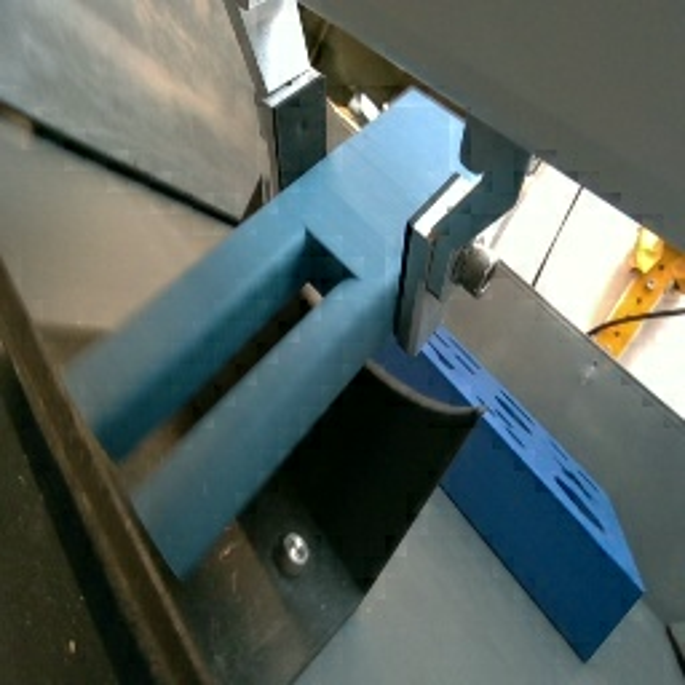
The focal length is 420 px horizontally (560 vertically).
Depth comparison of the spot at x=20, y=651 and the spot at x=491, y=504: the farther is the spot at x=491, y=504.
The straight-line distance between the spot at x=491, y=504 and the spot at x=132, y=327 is 24 cm.
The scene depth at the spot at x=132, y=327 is 17 cm.
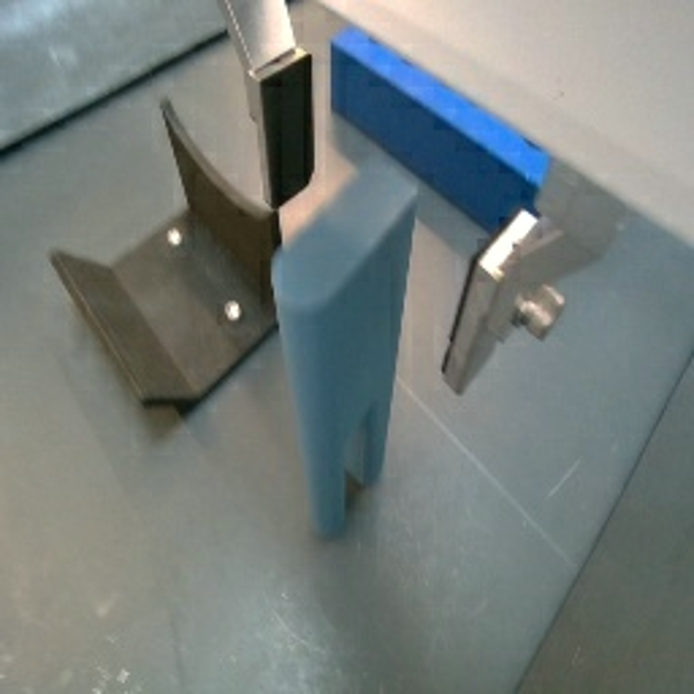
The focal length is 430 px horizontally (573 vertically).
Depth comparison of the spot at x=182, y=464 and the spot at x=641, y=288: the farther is the spot at x=641, y=288.
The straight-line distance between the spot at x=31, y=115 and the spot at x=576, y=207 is 47 cm.
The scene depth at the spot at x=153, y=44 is 43 cm.
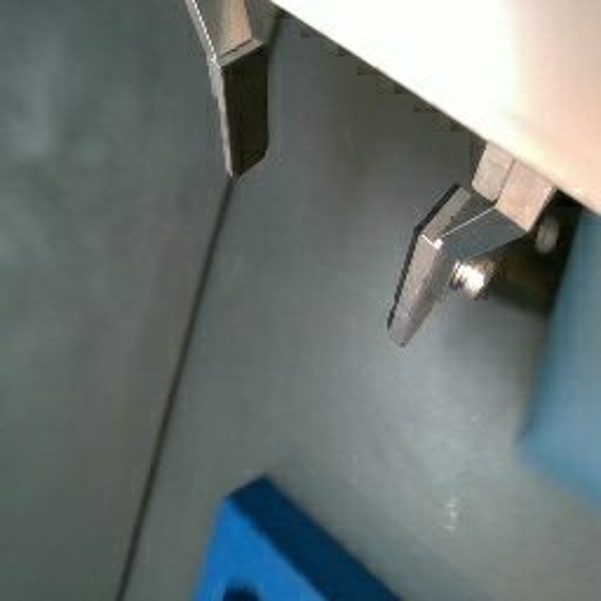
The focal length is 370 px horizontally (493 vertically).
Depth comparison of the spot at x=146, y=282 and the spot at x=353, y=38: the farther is the spot at x=146, y=282.
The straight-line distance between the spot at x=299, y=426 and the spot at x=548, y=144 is 23 cm.
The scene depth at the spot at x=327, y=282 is 27 cm.
